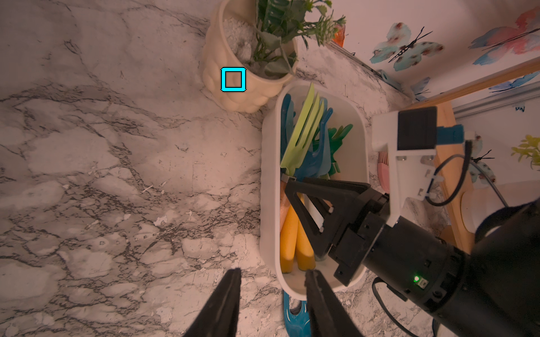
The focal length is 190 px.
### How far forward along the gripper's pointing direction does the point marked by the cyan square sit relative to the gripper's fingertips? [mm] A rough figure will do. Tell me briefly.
Roughly 147 mm ahead of the tips.

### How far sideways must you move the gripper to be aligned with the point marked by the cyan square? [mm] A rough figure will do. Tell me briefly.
It's 39 mm to the left.

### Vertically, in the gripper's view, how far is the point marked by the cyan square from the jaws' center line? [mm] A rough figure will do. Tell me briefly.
Moving 80 mm up aligns it.

